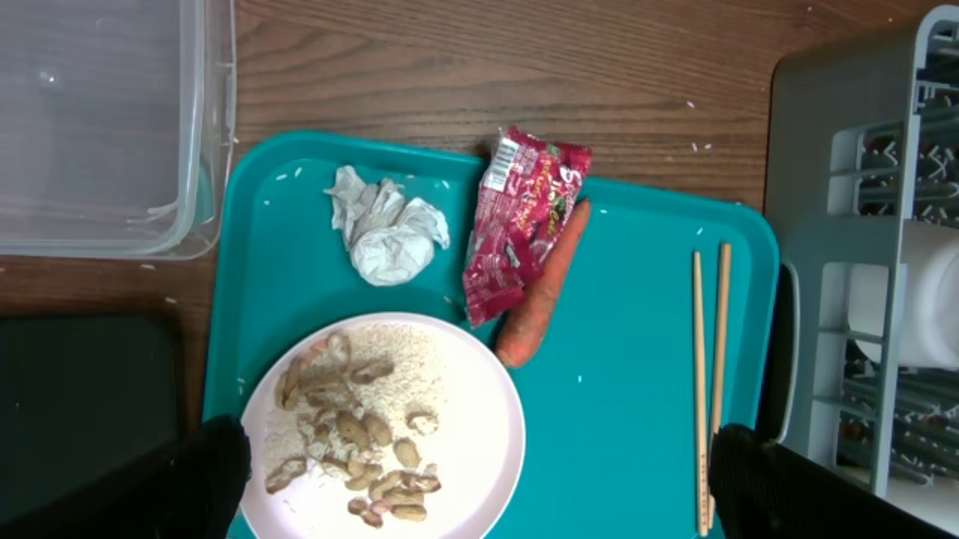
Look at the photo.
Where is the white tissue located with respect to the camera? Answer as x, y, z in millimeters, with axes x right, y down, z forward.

(-54, -25, 298)

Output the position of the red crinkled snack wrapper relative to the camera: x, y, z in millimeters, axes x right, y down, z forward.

(35, -61, 317)

